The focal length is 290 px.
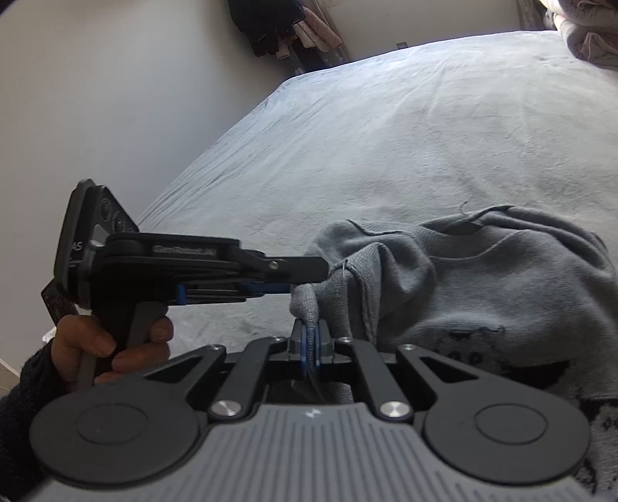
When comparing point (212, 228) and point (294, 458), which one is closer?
point (294, 458)

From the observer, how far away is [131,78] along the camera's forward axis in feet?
3.832

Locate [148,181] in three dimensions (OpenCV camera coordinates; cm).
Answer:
(-91.4, -42.1, 137.9)

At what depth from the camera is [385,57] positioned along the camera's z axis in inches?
37.79

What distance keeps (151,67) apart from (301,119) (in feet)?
4.214

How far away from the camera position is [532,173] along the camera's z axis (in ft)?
0.785

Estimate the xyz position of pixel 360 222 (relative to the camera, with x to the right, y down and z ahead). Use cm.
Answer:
(5.8, -3.9, 32.8)

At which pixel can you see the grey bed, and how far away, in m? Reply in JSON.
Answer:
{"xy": [425, 116], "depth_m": 0.437}

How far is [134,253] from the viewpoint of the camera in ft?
0.433

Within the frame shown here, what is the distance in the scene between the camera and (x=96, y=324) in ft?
0.495

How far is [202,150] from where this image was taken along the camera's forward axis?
162.0cm

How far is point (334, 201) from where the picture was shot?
1.267ft

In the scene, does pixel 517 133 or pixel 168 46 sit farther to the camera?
pixel 168 46

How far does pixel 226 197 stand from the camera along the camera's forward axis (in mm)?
604

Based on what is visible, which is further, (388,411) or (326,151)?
(326,151)

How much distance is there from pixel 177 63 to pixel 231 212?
157.7 centimetres

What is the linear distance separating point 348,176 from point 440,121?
19.2 centimetres

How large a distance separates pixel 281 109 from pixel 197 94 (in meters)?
0.928
